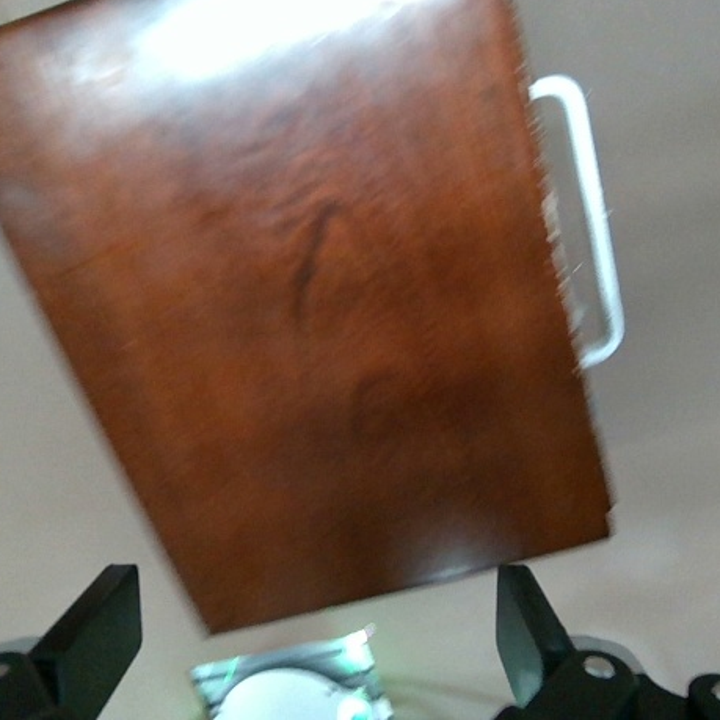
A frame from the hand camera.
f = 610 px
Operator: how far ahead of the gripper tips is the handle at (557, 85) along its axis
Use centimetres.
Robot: 31 cm
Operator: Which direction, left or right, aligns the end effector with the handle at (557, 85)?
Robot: right
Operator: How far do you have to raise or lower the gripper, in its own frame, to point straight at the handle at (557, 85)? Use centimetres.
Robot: up 23 cm
